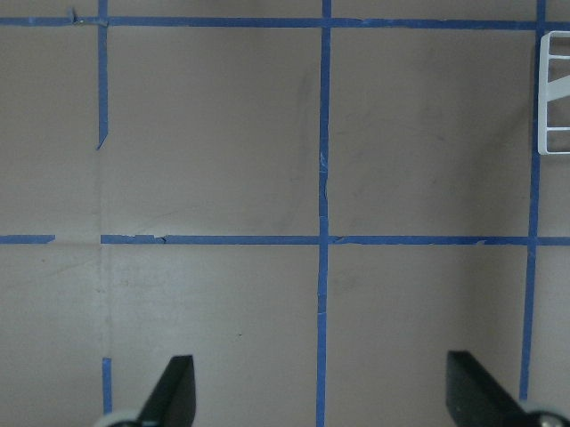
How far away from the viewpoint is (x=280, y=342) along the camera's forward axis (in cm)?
47.5

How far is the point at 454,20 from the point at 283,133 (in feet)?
0.733

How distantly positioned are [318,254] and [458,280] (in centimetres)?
16.2

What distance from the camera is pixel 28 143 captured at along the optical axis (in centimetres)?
45.6

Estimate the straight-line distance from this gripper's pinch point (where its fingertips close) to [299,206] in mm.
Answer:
311

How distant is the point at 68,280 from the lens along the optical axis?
1.532 feet

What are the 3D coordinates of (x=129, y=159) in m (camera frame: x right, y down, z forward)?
(-0.174, -0.060, 0.458)

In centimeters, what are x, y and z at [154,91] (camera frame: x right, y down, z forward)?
(-14.5, -13.4, 45.4)

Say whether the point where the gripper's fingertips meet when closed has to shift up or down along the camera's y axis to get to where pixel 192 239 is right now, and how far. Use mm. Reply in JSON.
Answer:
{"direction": "up", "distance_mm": 28}

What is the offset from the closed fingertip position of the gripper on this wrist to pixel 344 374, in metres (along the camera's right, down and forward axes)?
(0.054, 0.129, 0.318)

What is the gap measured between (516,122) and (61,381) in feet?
1.945

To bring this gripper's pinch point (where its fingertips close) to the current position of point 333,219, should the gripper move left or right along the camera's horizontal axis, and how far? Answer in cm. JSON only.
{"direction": "right", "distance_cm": 4.1}

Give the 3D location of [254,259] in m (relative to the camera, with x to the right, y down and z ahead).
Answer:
(-0.037, 0.052, 0.468)

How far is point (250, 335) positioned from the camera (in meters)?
0.474

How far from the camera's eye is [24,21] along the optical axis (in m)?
0.446

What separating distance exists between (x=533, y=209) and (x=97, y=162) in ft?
1.608

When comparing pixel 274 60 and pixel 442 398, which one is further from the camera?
pixel 442 398

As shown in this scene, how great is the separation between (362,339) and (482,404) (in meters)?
0.370

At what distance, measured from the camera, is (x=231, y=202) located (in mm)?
463

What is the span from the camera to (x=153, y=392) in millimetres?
122

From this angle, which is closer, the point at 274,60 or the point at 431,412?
the point at 274,60

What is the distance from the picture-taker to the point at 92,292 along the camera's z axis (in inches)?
18.43

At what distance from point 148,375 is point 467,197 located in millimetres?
416

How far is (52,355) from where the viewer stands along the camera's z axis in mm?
473
